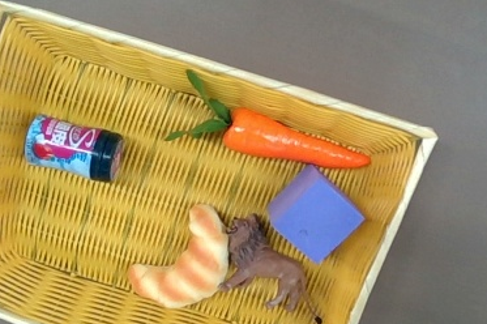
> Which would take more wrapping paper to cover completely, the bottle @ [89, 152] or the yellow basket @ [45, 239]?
The yellow basket
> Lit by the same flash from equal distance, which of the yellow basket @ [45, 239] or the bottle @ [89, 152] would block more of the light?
The yellow basket
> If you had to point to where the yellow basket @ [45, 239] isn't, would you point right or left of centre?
Right
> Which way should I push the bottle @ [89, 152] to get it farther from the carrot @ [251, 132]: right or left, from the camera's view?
Left
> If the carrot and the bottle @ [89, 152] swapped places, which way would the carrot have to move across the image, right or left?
Left
